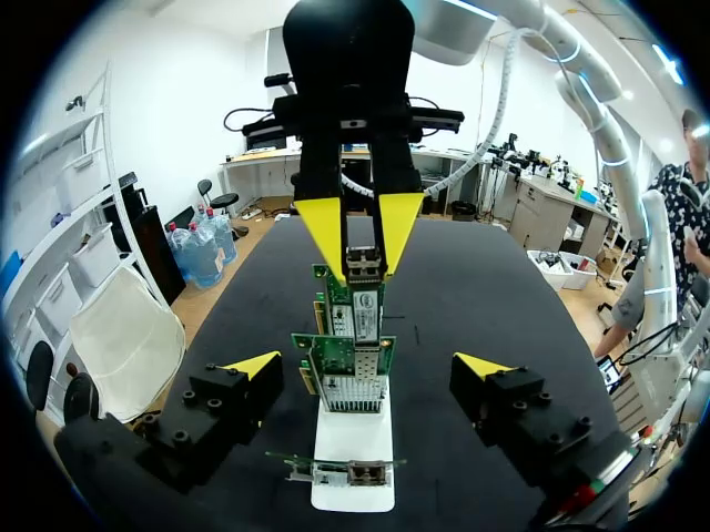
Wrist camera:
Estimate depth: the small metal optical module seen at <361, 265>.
4.5in
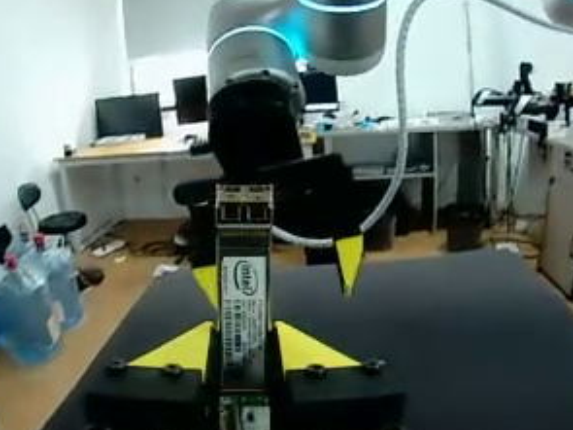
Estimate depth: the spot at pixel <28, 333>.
60.1in
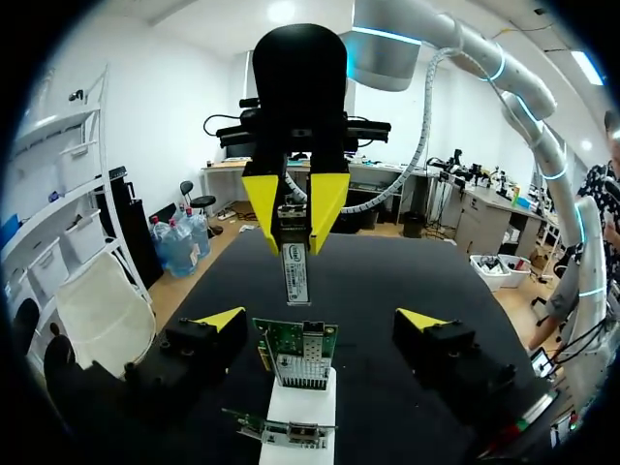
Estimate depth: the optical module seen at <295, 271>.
5.2in
